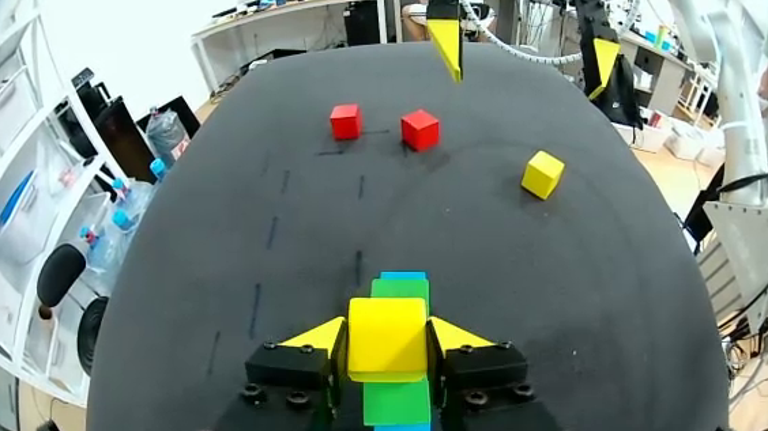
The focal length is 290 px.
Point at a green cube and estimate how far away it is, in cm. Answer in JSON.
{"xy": [392, 404], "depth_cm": 10.8}
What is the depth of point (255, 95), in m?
0.460
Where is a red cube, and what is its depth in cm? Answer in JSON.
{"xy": [420, 128], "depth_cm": 28.8}
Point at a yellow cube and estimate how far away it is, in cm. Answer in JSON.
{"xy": [387, 325], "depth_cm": 10.9}
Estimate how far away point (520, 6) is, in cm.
181.7
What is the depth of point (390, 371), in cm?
9.8
